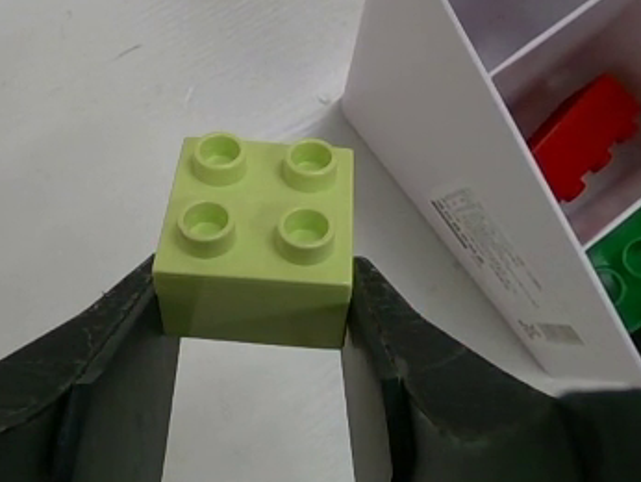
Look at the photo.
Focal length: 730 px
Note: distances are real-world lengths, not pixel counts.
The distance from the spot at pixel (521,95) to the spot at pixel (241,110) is 0.11 m.
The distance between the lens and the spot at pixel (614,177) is 0.27 m.
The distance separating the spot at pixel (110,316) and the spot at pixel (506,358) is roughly 0.20 m.
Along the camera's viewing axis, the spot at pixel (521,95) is 0.28 m out.
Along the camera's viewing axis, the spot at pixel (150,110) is 0.29 m out.
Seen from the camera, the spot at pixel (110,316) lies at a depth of 0.11 m.
